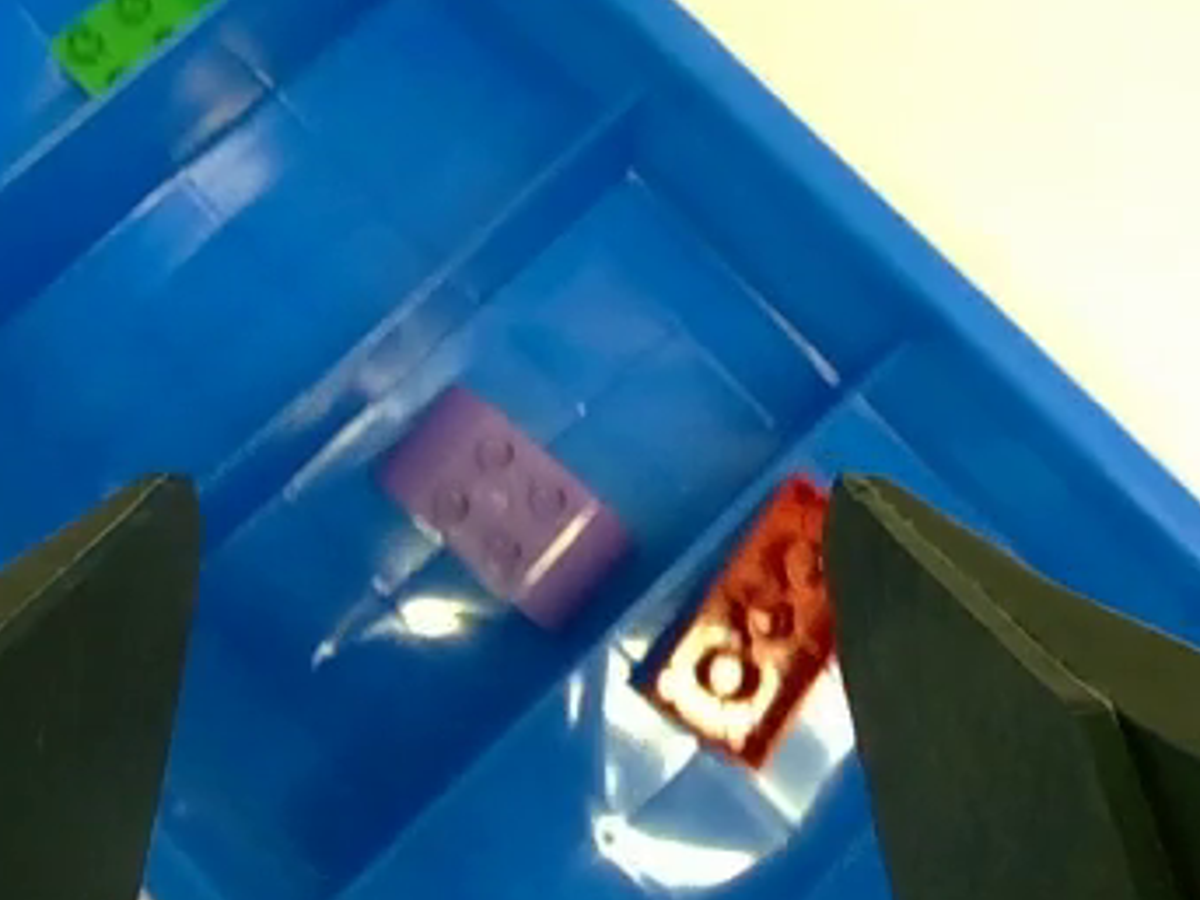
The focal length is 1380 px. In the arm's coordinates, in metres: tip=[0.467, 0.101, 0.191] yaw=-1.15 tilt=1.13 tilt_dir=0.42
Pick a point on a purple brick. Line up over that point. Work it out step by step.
Purple brick: pixel (526, 527)
Going straight down, the gripper lands at: (512, 617)
Error right in the picture ≈ 0.004 m
Error up in the picture ≈ 0.020 m
Picture right, in the arm's axes = (cos(yaw), sin(yaw)) = (cos(-1.15), sin(-1.15)) = (0.408, -0.913)
Picture up, in the arm's axes = (-sin(yaw), cos(yaw)) = (0.913, 0.408)
Move = error right × picture right + error up × picture up = 0.004 × (0.408, -0.913) + 0.020 × (0.913, 0.408) = (0.020, 0.005) m
Target = tip + move = (0.467, 0.101) + (0.020, 0.005) = (0.487, 0.106) m
Distance to move = √(0.020² + 0.005²) = 0.021 m
Lined up before moving (within 0.02 m)? 0.021 ≥ 0.02, so no
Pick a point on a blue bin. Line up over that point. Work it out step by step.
Blue bin: pixel (442, 152)
Going straight down, the gripper lands at: (512, 617)
Error right in the picture ≈ -0.018 m
Error up in the picture ≈ 0.122 m
Picture right, in the arm's axes = (cos(yaw), sin(yaw)) = (cos(-1.15), sin(-1.15)) = (0.408, -0.913)
Picture up, in the arm's axes = (-sin(yaw), cos(yaw)) = (0.913, 0.408)
Move = error right × picture right + error up × picture up = -0.018 × (0.408, -0.913) + 0.122 × (0.913, 0.408) = (0.104, 0.066) m
Target = tip + move = (0.467, 0.101) + (0.104, 0.066) = (0.571, 0.167) m
Distance to move = √(0.104² + 0.066²) = 0.123 m
Lined up before moving (within 0.02 m)? 0.123 ≥ 0.02, so no
